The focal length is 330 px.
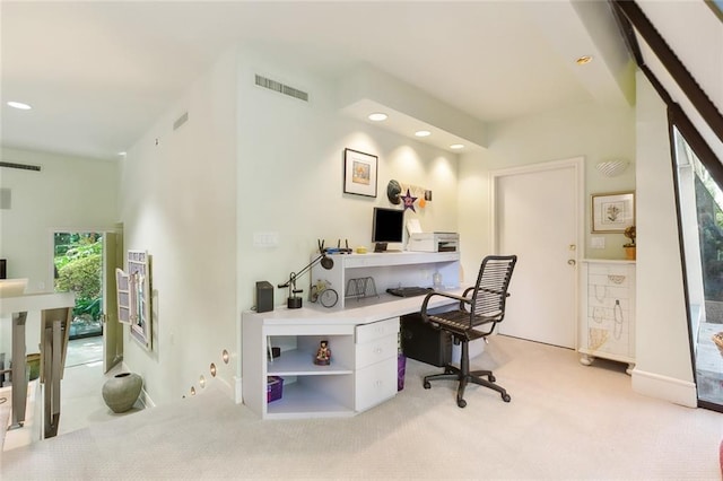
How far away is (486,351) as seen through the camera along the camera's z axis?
3561mm

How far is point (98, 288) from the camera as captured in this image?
6672 millimetres

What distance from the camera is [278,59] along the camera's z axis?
2.61 m

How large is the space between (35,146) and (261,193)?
469 centimetres

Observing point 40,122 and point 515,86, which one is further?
point 40,122

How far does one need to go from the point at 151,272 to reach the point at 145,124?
182 centimetres

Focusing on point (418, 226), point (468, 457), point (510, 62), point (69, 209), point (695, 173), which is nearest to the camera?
point (468, 457)

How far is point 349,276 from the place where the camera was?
10.6ft

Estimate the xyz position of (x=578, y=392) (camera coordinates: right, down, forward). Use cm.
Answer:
(170, 119, 262)

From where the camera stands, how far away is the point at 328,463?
1.77 meters

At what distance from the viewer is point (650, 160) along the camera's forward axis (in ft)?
8.48

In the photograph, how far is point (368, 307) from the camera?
2.66 m

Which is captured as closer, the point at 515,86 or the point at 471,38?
the point at 471,38

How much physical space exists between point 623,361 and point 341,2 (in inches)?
144

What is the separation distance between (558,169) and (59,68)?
15.8ft

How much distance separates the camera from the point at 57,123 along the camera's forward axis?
400 cm

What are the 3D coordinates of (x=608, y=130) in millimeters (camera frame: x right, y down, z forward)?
(2472, -1103, 3346)

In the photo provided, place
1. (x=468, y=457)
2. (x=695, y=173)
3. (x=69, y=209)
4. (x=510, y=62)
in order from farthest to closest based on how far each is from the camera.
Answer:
(x=69, y=209), (x=510, y=62), (x=695, y=173), (x=468, y=457)

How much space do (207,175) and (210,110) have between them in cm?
54

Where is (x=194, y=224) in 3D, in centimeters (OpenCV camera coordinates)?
(-152, -15, 305)

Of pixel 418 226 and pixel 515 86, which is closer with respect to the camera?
pixel 515 86

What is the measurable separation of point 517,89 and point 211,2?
2.70m

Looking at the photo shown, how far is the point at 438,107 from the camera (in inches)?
136
